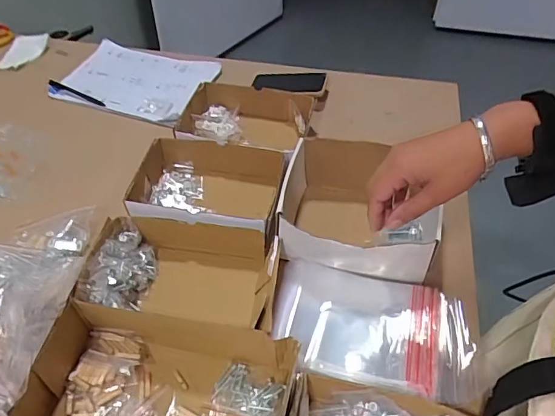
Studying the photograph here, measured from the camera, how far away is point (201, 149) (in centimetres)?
74.8

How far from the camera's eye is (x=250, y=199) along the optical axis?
0.764m

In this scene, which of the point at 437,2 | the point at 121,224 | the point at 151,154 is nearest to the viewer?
the point at 121,224

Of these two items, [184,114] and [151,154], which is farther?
[184,114]

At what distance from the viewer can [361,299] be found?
0.655 m

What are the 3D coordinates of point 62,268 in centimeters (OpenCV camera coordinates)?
(-28.3, 7.9, 60.5)

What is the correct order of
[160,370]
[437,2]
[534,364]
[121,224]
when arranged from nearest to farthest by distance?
1. [534,364]
2. [160,370]
3. [121,224]
4. [437,2]

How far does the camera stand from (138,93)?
897mm

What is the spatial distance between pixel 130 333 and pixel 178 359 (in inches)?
2.70

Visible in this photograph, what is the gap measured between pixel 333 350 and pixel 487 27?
2.444 m

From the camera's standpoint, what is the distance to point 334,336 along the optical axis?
57.1cm

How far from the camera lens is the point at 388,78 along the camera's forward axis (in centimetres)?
92.9

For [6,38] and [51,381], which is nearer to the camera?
[51,381]

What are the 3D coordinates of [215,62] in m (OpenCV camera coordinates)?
(-0.122, -0.286, 0.916)

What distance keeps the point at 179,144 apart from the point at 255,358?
0.362 m

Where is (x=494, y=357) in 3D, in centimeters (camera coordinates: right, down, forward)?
(25.5, 17.6, 53.8)

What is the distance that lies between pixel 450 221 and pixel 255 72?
20.13 inches

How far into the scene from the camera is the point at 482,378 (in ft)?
1.757

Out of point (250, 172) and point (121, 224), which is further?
point (250, 172)

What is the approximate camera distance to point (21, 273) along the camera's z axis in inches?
22.79

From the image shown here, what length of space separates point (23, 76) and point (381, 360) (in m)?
0.877

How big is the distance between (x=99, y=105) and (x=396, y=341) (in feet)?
2.219

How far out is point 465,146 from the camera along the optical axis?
43.3 cm
